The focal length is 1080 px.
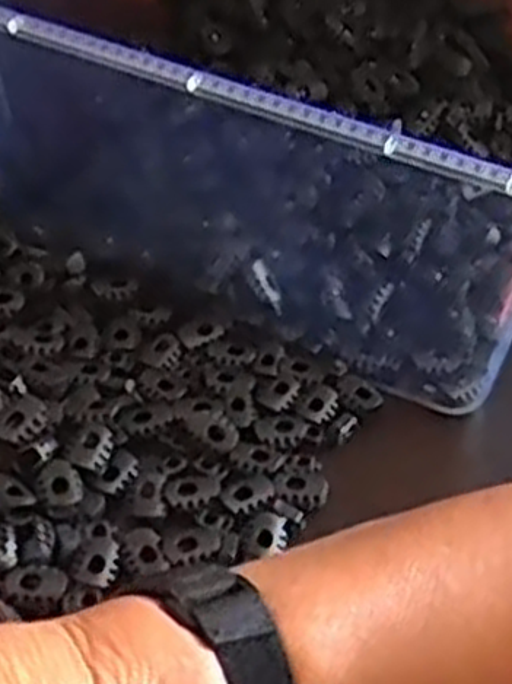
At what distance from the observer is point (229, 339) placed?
1.643 ft

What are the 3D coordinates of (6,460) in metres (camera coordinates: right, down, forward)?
(-0.097, 0.046, 0.434)

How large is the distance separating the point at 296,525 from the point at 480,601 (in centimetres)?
11.5

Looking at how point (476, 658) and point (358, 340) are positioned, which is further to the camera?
point (358, 340)

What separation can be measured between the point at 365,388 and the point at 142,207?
0.145m

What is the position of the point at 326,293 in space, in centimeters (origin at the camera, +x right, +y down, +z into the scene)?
(3.3, -2.2, 50.3)

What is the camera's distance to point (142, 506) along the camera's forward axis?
0.431m

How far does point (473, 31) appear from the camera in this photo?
0.602 m

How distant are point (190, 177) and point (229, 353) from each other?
0.095 metres

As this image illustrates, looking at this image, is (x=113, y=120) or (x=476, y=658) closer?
(x=476, y=658)

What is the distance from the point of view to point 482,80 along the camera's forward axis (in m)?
0.569

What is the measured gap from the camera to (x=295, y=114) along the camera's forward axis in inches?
15.01

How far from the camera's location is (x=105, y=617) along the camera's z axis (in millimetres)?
301

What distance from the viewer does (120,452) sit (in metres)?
0.450

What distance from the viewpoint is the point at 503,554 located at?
13.26 inches

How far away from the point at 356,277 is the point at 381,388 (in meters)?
0.056

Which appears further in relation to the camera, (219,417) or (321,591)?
(219,417)

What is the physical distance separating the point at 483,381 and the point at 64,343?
0.187 m

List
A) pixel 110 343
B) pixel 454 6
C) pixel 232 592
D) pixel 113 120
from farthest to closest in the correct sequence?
pixel 454 6
pixel 113 120
pixel 110 343
pixel 232 592

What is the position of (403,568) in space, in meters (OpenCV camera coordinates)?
(0.046, 0.070, 0.331)

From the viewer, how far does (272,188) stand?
1.703 ft

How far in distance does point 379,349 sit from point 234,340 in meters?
0.067

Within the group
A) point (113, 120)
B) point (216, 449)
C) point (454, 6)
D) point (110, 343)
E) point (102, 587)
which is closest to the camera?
point (102, 587)
